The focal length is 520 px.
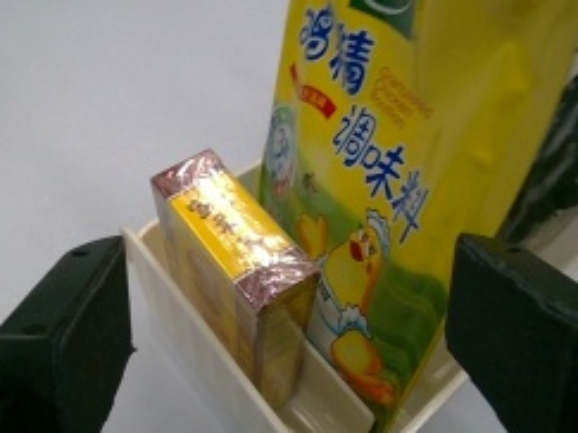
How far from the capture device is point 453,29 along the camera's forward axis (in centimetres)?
13.1

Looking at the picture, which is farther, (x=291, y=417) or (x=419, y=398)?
(x=291, y=417)

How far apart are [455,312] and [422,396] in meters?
0.093

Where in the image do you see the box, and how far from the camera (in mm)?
(229,243), 154 mm

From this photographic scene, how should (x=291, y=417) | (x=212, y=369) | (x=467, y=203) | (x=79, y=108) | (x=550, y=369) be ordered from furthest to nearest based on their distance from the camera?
(x=79, y=108), (x=291, y=417), (x=212, y=369), (x=467, y=203), (x=550, y=369)

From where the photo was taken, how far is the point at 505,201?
123 millimetres

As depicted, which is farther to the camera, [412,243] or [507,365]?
[412,243]

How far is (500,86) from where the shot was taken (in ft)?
0.390

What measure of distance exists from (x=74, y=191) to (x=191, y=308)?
6.80 inches

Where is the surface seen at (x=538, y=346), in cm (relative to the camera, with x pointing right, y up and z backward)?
(3.5, -1.8, -7.6)

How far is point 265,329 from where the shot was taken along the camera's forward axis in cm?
15.4

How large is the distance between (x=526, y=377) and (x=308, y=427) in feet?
0.567

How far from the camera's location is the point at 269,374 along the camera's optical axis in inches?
7.40

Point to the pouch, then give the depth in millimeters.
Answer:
[405, 127], 159 millimeters

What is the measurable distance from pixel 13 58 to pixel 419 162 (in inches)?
14.07

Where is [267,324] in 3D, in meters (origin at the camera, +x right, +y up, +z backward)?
(-0.007, -0.032, -0.152)

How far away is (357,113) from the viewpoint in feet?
0.598

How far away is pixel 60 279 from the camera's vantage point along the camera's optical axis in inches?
3.12

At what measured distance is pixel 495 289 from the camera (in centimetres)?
8.6
